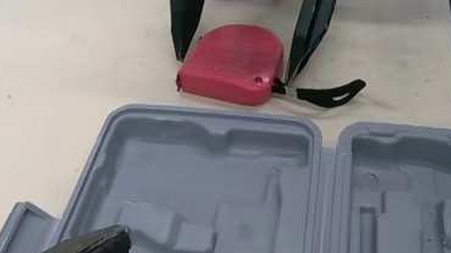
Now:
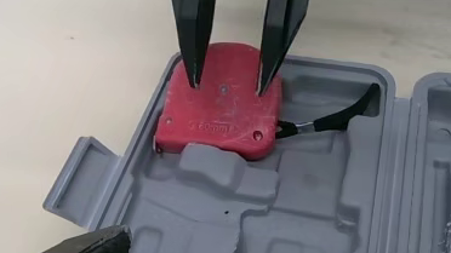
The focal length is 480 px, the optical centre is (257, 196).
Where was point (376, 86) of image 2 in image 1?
[304, 137]
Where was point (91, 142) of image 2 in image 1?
[28, 207]
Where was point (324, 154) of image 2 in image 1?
[257, 206]
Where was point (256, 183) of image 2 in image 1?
[193, 238]
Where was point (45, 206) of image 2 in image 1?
out of view
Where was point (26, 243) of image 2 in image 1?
out of view
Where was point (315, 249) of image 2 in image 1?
out of view
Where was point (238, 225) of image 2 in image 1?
out of view
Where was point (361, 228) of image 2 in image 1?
out of view
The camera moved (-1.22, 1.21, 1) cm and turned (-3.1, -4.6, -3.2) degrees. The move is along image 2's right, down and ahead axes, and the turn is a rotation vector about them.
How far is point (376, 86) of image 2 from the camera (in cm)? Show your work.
In image 1: (304, 137)
Lens distortion: small
With the camera's turn undone = (304, 137) rotated by (3.1, 4.6, 3.2) degrees = (348, 113)
Disparity in x = 348 - 376 = -28 px
Pixels from centre = 348 - 257 = 91 px
Depth = (focal length * move right - pixels from centre * move ahead) / disparity = (480 * (-1.22) - 91 * 1) / (-28) = (-585.6 - 91) / (-28) = -676.6 / (-28) = 24.2 cm
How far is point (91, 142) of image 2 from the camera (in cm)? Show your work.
In image 1: (28, 207)
Lens distortion: small
With the camera's turn undone = (28, 207) rotated by (3.1, 4.6, 3.2) degrees = (74, 170)
Disparity in y = 170 - 142 = 28 px
Pixels from centre = 170 - 196 = -26 px
Depth = (focal length * move down - pixels from centre * move ahead) / disparity = (480 * 1.21 - (-26) * 1) / 28 = (580.8 - (-26)) / 28 = 606.8 / 28 = 21.7 cm
